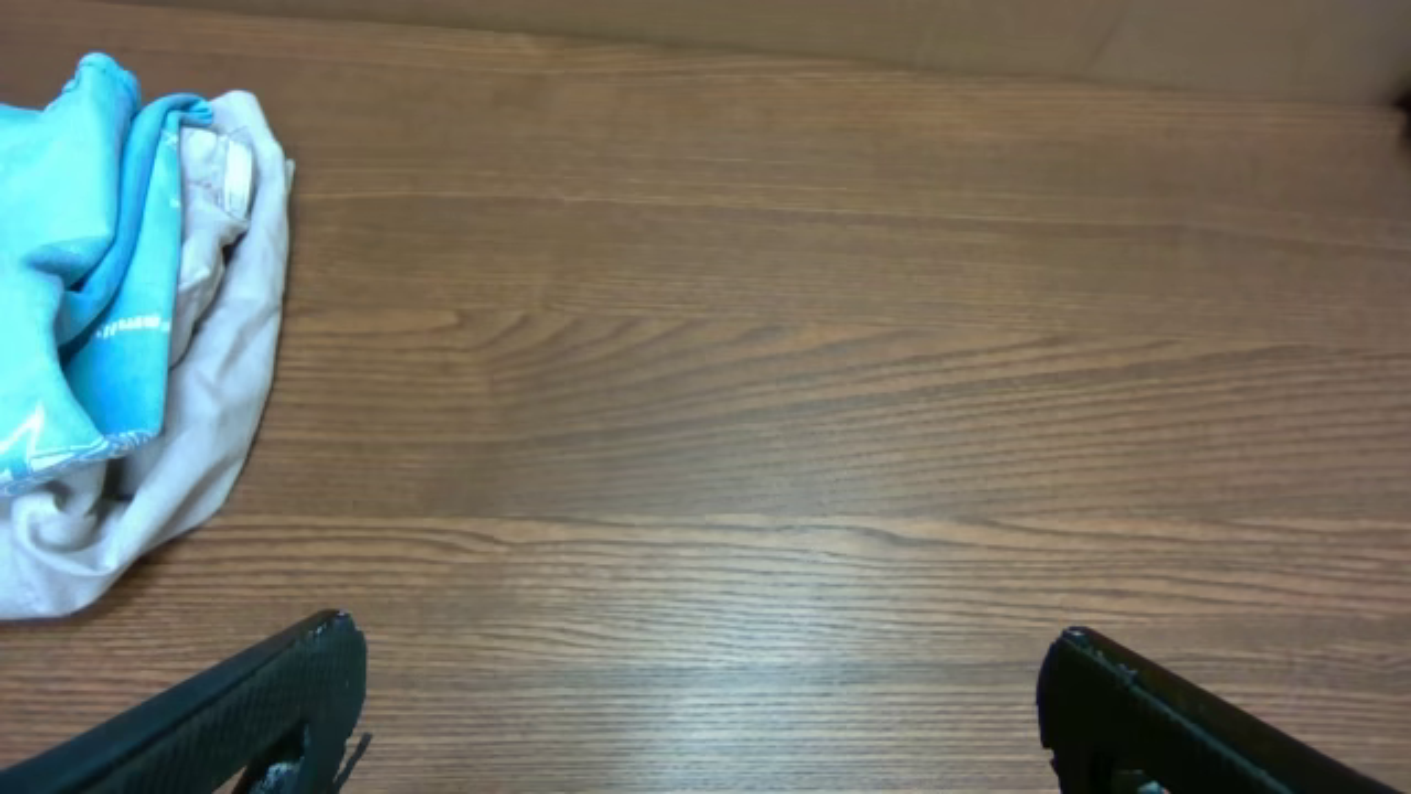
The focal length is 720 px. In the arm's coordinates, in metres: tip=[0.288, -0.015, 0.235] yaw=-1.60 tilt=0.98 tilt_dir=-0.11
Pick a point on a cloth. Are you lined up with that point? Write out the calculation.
Cloth: pixel (91, 162)
Going straight down, the gripper lands at: (633, 759)
Gap right in the picture ≈ -0.260 m
Gap up in the picture ≈ 0.230 m
Picture right, in the arm's axes = (cos(yaw), sin(yaw)) = (cos(-1.60), sin(-1.60)) = (-0.029, -1.000)
Picture up, in the arm's axes = (-sin(yaw), cos(yaw)) = (1.000, -0.029)
Move = gap right · picture right + gap up · picture up = -0.260 · (-0.029, -1.000) + 0.230 · (1.000, -0.029) = (0.238, 0.253) m
New position = tip + move = (0.288, -0.015) + (0.238, 0.253) = (0.526, 0.238) m
Length of the move = √(0.238² + 0.253²) = 0.347 m
Lined up (within 0.02 m)? 0.347 ≥ 0.02, so no
